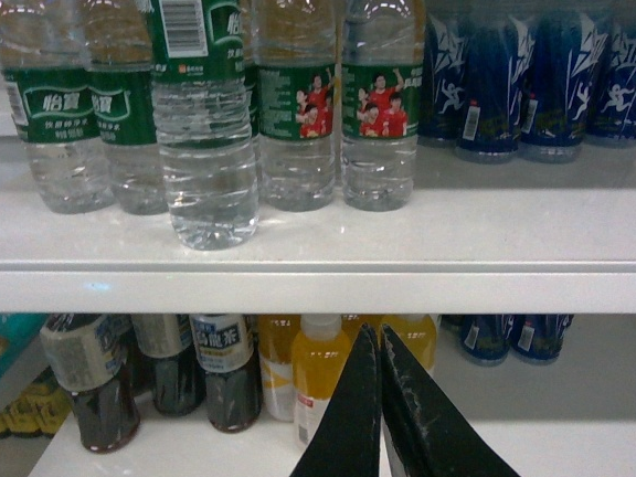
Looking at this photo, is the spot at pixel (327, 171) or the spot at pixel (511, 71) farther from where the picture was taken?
spot at pixel (511, 71)
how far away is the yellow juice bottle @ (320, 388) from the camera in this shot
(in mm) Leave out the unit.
437
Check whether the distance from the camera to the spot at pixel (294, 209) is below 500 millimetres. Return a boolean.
true
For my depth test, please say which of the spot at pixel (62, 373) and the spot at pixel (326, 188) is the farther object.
spot at pixel (62, 373)
